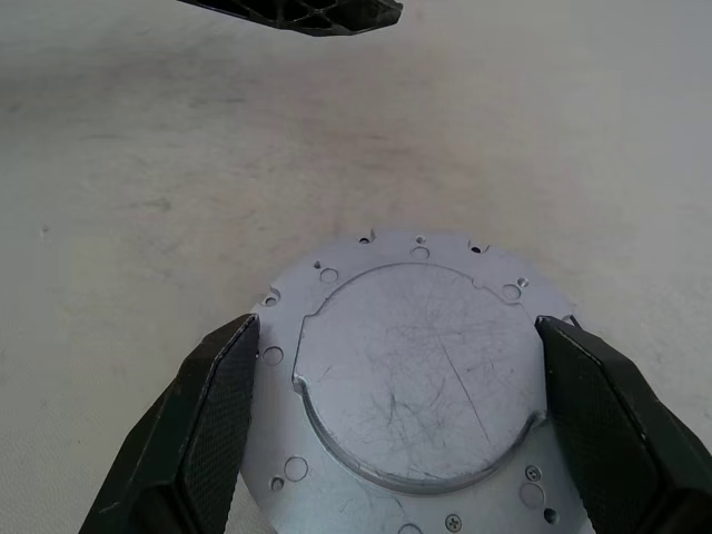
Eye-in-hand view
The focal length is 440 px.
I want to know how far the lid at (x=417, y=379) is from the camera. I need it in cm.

Roughly 9.4 cm from the viewpoint.

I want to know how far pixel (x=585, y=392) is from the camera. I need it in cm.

Roughly 8.0 cm from the viewpoint.

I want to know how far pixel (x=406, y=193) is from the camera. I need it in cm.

Roughly 17.9 cm from the viewpoint.

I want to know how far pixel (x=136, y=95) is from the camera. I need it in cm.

Roughly 22.6 cm from the viewpoint.

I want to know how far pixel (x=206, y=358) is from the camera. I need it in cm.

Roughly 8.0 cm from the viewpoint.

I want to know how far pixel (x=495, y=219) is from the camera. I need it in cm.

Roughly 16.7 cm from the viewpoint.

